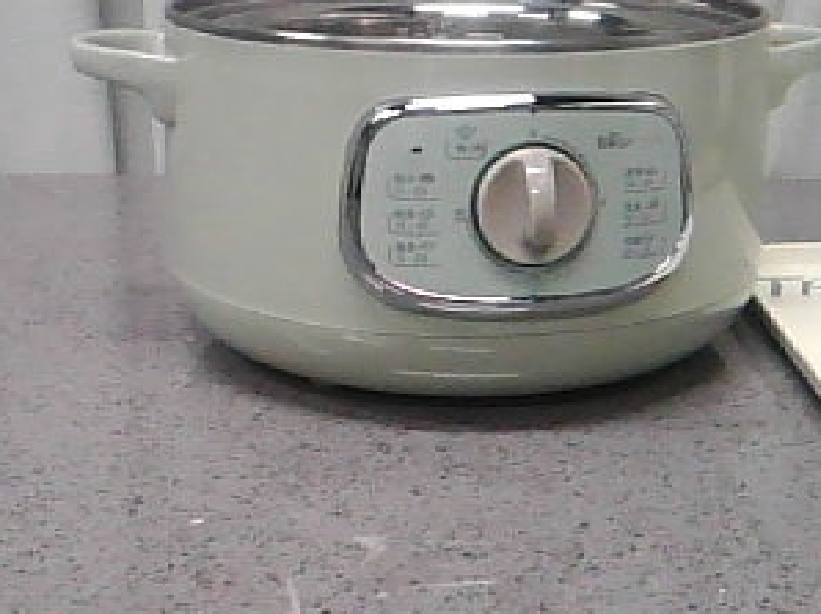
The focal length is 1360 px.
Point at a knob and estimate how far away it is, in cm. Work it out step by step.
Pixel: (535, 194)
Edge pixels: (534, 144), (534, 265)
Size in pixels = 265 - 144 = 121 px
Physical size ≈ 3.9 cm
Depth = focal length · physical size / size in pixels = 1360 · 3.9 / 121 = 43.8 cm
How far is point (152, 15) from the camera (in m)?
0.833
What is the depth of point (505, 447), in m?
0.475
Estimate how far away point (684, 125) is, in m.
0.472
